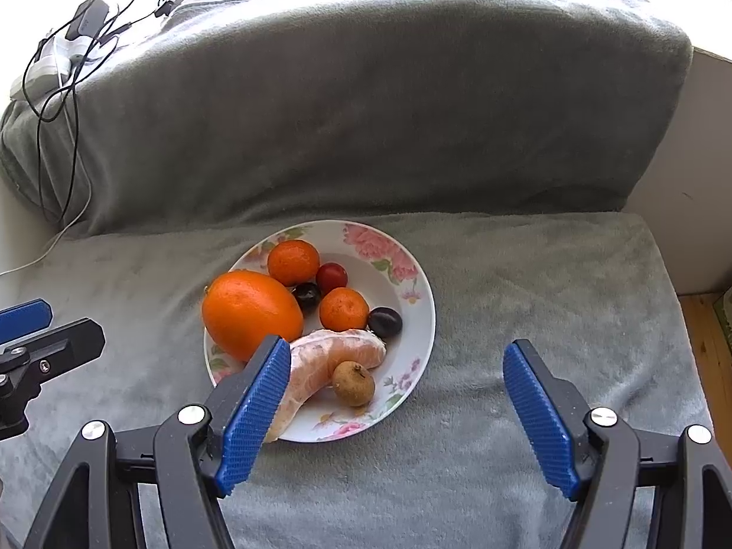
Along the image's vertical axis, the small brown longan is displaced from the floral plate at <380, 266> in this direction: down.
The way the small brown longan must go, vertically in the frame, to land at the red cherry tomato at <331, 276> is up.
